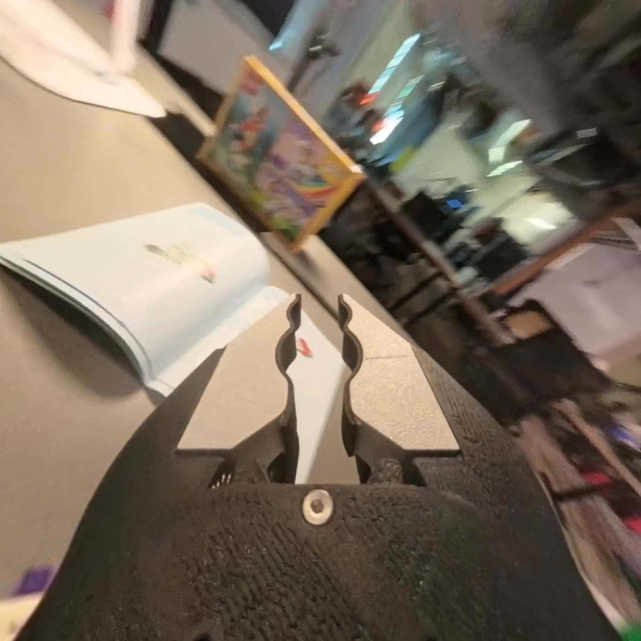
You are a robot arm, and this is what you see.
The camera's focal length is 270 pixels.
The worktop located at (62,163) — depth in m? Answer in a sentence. The camera is 0.227 meters from the worktop located at (62,163).
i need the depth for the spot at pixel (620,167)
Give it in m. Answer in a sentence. It's roughly 3.621 meters from the lens.
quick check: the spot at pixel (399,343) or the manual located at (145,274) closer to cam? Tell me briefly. The spot at pixel (399,343), I think.
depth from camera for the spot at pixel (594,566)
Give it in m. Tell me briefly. Depth: 2.375 meters.
